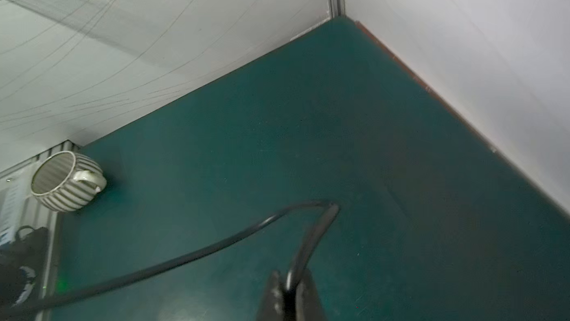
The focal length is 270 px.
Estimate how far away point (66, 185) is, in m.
0.494
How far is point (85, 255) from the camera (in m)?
0.479
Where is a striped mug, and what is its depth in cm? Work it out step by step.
Location: (68, 180)
Edge pixels: (46, 159), (87, 203)
Size in pixels = √((87 − 46)² + (203 − 159)²) = 60 px
Real size ≈ 11.3 cm
Depth = focal length × real size ÷ size in pixels = 270 × 11.3 ÷ 60 = 50.9 cm
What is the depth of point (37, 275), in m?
0.468
